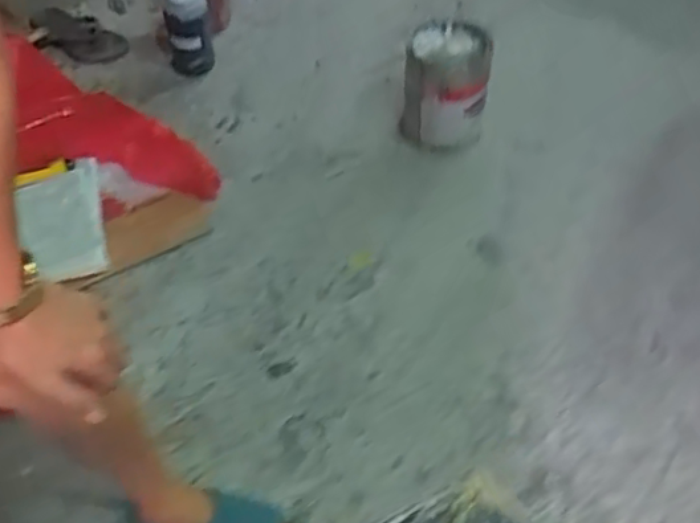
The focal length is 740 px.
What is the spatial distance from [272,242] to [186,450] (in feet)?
1.412

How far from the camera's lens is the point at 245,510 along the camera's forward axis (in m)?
0.978

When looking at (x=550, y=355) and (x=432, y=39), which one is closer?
(x=550, y=355)

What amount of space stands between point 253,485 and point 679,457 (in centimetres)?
61.9

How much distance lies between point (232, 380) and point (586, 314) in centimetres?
59.4

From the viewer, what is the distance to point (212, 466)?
1041mm

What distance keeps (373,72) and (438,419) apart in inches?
32.33

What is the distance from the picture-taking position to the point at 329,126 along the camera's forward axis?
60.40 inches

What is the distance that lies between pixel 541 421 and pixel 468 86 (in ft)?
2.092

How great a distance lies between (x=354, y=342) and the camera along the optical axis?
1.208 metres

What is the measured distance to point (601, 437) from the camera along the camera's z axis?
43.12 inches

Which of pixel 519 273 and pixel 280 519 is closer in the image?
pixel 280 519

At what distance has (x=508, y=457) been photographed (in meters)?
1.050

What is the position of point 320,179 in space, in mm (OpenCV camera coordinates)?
(-58, -161, 1453)

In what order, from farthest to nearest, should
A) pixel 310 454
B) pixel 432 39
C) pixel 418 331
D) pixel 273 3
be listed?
pixel 273 3 > pixel 432 39 > pixel 418 331 > pixel 310 454

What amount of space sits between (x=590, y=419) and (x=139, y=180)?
90.8cm

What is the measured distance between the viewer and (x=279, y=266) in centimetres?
130.4

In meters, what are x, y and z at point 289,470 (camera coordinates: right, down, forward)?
(-0.086, 0.299, 1.055)

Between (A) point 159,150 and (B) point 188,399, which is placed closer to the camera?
(B) point 188,399

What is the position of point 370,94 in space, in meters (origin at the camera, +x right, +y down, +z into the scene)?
(0.043, -0.351, 1.562)

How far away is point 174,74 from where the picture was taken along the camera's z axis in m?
1.657

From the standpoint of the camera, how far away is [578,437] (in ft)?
3.535

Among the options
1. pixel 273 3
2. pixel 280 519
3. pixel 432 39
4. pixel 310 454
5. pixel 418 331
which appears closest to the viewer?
pixel 280 519
